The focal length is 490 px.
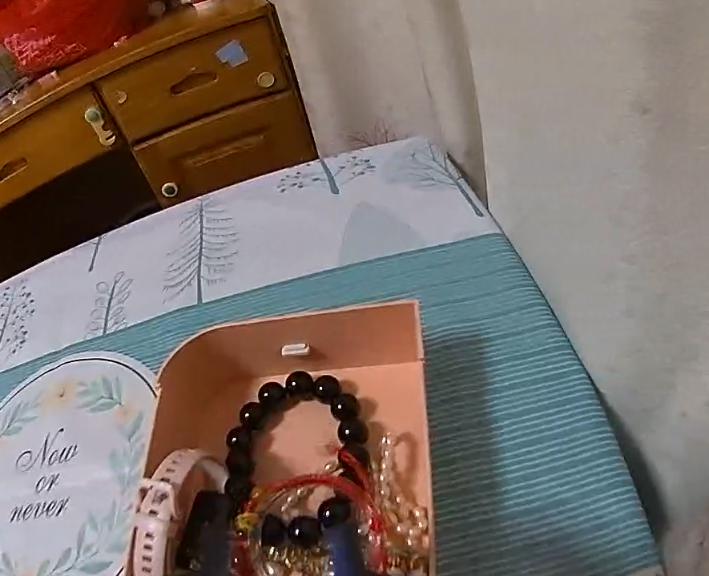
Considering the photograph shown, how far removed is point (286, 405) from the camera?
260 millimetres

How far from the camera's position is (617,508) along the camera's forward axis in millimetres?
194

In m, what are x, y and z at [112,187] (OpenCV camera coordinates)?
(-0.508, -0.244, 0.965)

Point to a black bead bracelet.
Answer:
(303, 389)

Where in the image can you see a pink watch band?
[158,505]

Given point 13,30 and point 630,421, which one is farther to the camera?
point 13,30

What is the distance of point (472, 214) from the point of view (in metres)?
0.356

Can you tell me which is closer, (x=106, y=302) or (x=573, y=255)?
(x=573, y=255)

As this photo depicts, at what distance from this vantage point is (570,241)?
0.244 metres

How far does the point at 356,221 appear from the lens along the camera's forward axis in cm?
36.9

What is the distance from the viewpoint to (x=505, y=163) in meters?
0.296

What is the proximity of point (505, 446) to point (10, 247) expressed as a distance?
4.047ft

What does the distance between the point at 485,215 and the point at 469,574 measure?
248 millimetres

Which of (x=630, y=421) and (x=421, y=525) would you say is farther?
(x=630, y=421)

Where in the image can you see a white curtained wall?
(678, 177)

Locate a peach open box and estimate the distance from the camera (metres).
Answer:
(191, 376), 0.247 metres

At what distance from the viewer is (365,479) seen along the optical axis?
8.28 inches

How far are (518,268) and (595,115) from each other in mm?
146

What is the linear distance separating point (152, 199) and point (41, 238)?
1.025 feet

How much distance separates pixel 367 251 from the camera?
13.51 inches

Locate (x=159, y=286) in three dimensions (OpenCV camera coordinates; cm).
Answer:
(-14.9, -0.5, 36.0)
